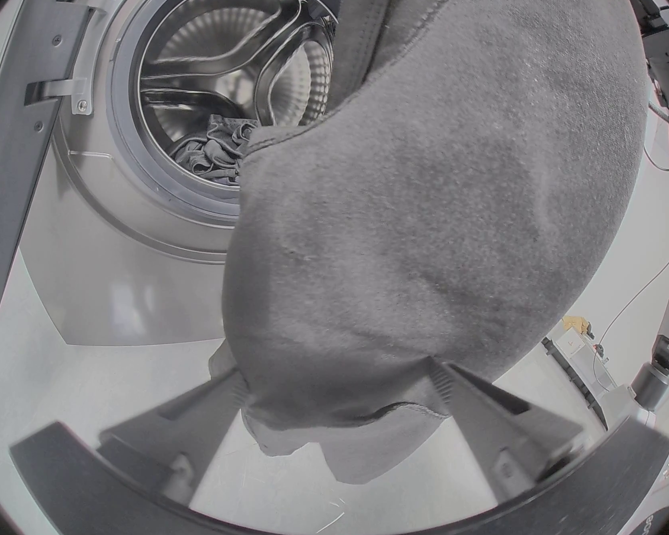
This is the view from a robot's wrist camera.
Q: what depth is the spot at pixel (184, 287) at
Answer in inches.
A: 10.9 in.
Q: How far is the spot at pixel (175, 387) from me, looking through this camera? Answer in inches.
A: 11.8 in.
Q: Give the 3D distance separating the spot at pixel (175, 387) and the spot at pixel (168, 334). Answer in inches.
A: 4.0 in.
Q: Looking at this photo, what's the depth of the spot at pixel (206, 109)? Answer in inches.
A: 13.0 in.
Q: What's the distance to the spot at pixel (192, 340) from the camera position? Answer in inches.
A: 14.4 in.
Q: How far away does the spot at pixel (293, 107) sit from the point where this was shot? Answer in inches.
A: 16.6 in.
Q: Less than 6 in from the camera: is that where the spot at pixel (175, 110) is?
A: No.
